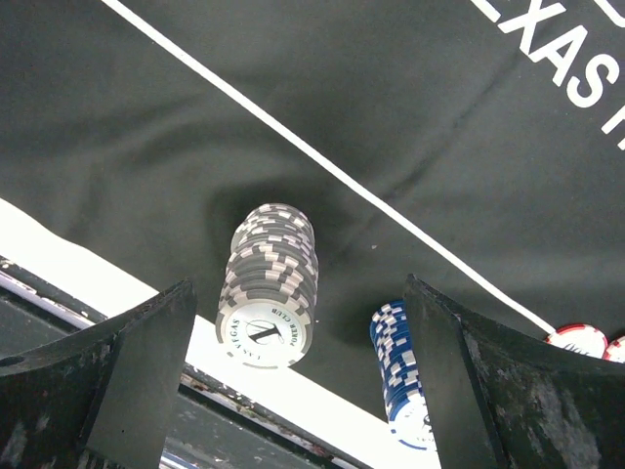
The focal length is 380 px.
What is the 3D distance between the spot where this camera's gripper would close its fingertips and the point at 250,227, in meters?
0.050

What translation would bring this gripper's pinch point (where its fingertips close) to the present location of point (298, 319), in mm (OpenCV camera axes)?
(-1, 13, 3)

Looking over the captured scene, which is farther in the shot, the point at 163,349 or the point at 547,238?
the point at 547,238

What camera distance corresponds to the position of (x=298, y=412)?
270mm

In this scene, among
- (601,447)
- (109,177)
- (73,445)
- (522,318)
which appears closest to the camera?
(601,447)

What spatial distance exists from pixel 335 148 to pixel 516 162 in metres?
0.091

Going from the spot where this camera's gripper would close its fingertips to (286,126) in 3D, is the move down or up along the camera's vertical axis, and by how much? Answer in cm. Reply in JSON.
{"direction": "up", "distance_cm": 7.3}

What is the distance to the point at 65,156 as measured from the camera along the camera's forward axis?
196mm

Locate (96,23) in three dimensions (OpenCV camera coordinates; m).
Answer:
(-0.098, -0.095, 0.170)

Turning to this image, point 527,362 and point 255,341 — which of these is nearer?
point 527,362

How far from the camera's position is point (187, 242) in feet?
0.705

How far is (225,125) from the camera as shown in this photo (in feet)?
0.615

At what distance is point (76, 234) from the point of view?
8.45 inches

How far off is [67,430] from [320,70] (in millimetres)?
161

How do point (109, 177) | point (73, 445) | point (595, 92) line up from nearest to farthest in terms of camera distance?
point (73, 445)
point (595, 92)
point (109, 177)

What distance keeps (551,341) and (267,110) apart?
0.709 ft

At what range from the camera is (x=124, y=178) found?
0.200 metres

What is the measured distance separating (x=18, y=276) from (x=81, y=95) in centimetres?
12.3

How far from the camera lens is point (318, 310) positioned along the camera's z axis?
9.10 inches

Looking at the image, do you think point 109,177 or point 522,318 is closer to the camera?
point 109,177

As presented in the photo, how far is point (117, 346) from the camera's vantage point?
0.291 ft

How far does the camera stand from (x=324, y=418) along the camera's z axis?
0.272 meters

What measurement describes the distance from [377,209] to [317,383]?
12.9 centimetres

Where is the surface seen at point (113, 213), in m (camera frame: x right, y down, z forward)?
(-0.110, -0.013, 0.209)

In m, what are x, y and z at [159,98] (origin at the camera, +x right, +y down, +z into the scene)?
(-0.075, -0.066, 0.183)

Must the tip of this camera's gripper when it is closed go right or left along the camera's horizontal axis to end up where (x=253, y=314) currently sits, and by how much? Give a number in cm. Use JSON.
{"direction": "left", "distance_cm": 1.8}

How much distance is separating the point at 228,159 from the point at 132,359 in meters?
0.121
